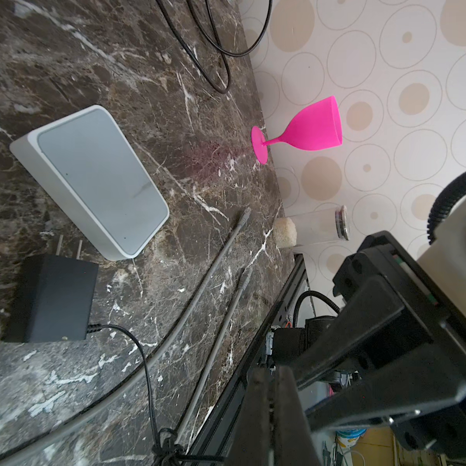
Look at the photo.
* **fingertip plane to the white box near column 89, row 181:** 127 millimetres.
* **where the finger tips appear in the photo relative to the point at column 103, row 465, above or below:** Above.
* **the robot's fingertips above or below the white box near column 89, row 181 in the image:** Below.
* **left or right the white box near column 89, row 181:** Left.
